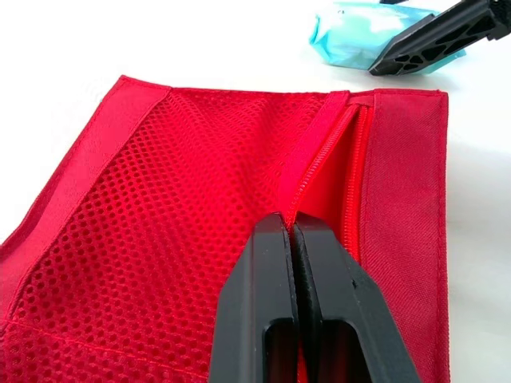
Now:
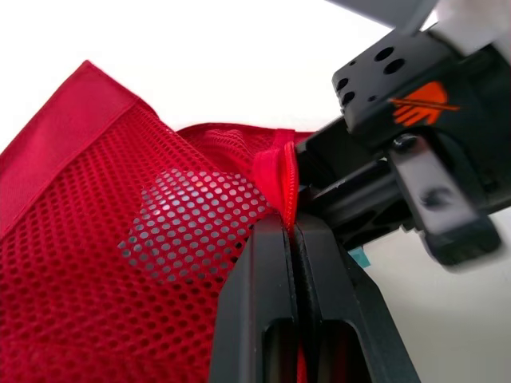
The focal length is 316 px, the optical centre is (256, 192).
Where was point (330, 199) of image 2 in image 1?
moved
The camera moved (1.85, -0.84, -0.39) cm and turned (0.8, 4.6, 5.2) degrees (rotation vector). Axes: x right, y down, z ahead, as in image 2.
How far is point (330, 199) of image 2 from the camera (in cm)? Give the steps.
In image 1: it moved, so can't triangulate
Estimated depth ≈ 10.8 cm
